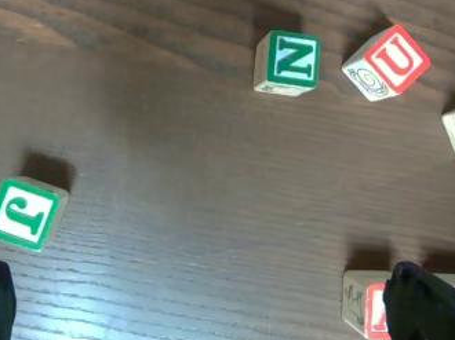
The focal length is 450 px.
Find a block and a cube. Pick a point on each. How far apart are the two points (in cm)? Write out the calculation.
Block: at (29, 204), depth ≈ 22.3 cm
Cube: at (290, 51), depth ≈ 24.4 cm
Gap across the image ≈ 15.6 cm
Depth gap = 24.4 - 22.3 = 2.1 cm
Distance = √(gap across the image² + depth gap²) = √(15.6² + 2.1²) = 15.7 cm
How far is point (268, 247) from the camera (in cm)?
26.6
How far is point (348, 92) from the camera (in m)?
0.278
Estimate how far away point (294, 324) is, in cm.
26.4
